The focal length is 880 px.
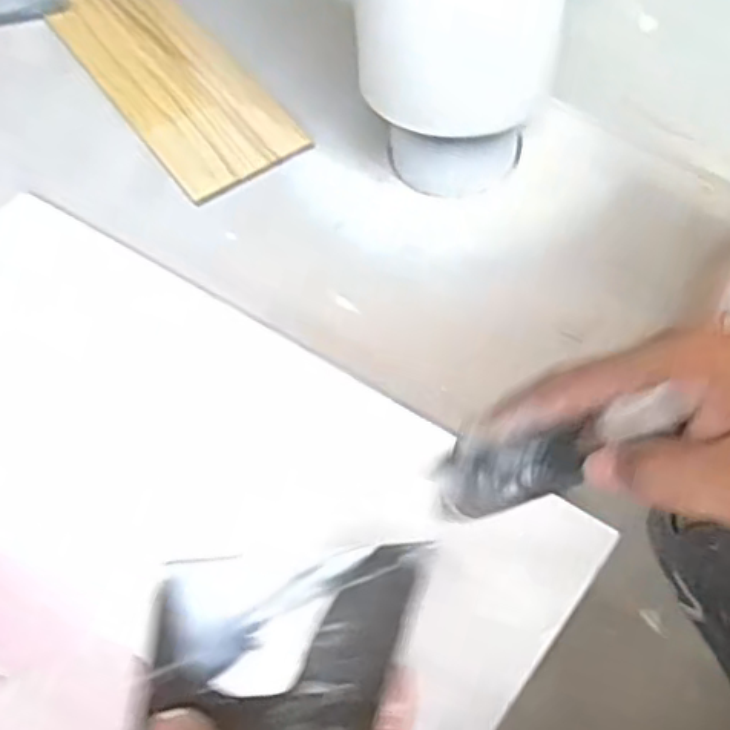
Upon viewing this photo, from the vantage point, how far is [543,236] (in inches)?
29.34

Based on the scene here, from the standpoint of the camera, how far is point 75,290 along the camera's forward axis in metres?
0.730

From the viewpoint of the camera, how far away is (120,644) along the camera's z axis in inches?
21.89

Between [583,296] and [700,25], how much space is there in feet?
2.038

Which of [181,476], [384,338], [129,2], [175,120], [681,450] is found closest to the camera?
[681,450]

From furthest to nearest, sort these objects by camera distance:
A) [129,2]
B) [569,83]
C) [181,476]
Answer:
[569,83], [129,2], [181,476]

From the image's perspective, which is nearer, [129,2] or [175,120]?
[175,120]

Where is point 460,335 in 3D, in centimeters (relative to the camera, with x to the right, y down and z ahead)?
(7.5, -2.3, 68.9)

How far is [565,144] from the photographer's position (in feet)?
2.638

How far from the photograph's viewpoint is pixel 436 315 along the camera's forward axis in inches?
27.72

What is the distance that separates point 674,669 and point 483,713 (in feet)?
0.779

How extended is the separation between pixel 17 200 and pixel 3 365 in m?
0.184

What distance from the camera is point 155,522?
60.2 cm

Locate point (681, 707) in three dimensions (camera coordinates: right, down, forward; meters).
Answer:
(0.244, 0.264, 0.649)

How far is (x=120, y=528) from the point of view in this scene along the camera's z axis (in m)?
0.597

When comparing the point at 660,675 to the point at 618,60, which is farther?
the point at 618,60

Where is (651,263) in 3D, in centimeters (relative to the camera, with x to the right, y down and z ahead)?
(23.5, -8.3, 72.5)

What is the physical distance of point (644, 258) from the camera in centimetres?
72.8

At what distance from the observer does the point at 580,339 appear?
2.255ft

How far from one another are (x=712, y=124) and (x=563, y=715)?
697mm

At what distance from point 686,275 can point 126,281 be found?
458 mm

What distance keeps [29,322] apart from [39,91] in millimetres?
323
